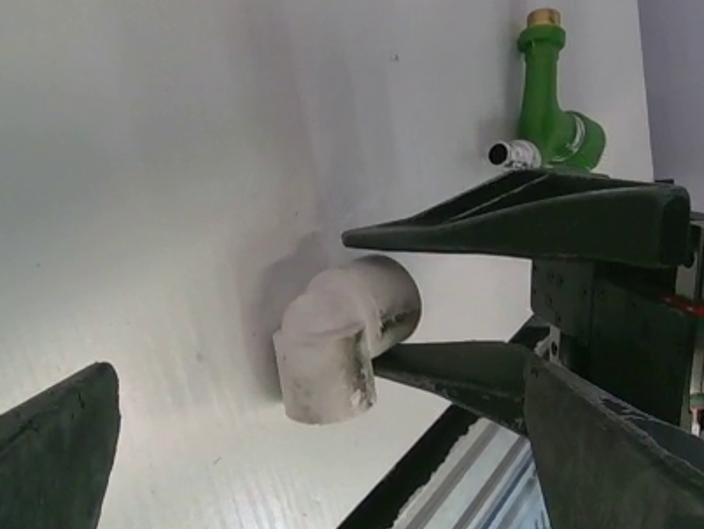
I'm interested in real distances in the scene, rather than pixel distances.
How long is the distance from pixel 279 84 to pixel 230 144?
36mm

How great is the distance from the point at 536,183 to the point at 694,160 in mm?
569

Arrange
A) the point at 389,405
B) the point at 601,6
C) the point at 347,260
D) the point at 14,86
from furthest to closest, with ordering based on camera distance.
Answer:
the point at 601,6, the point at 389,405, the point at 347,260, the point at 14,86

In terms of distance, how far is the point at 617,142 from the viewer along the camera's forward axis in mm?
607

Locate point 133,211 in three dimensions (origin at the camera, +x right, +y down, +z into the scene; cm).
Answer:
(-6.5, -1.6, 20.2)

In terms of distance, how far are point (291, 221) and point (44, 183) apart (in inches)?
3.90

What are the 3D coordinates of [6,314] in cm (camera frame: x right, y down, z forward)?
(-8.8, 1.3, 17.0)

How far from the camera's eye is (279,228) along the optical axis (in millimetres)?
254

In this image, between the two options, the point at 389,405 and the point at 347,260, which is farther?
the point at 389,405

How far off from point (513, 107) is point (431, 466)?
0.223 m

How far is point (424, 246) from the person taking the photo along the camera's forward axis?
24.6cm

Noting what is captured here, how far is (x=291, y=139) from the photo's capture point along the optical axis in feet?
0.852

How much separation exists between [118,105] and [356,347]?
0.353 feet

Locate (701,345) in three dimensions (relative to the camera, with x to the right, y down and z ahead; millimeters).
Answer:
(97, 23, 191)

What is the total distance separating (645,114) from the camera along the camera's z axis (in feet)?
2.242

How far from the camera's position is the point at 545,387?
0.451ft

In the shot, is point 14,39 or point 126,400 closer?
point 14,39

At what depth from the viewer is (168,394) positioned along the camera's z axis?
21.1 centimetres

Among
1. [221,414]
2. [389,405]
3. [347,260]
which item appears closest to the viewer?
[221,414]

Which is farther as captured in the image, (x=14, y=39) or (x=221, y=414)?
(x=221, y=414)

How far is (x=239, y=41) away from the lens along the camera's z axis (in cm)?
23.8

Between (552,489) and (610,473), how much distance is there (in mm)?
30

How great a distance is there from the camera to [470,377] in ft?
0.798
